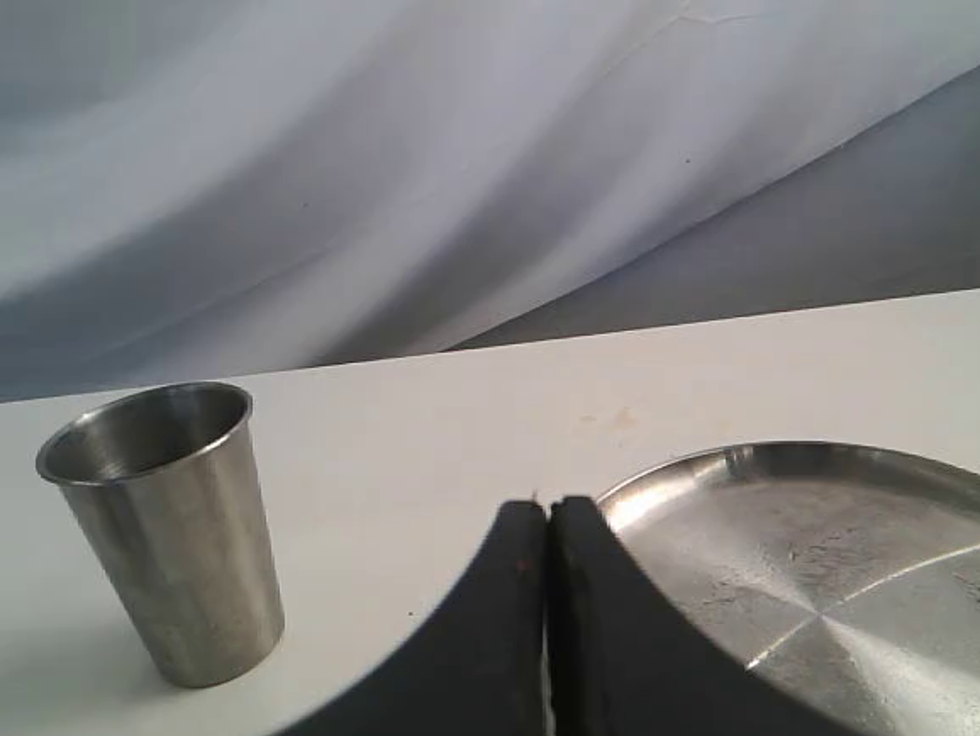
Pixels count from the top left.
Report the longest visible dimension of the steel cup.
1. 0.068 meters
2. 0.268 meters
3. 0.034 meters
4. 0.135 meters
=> 4
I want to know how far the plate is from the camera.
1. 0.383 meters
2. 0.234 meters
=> 1
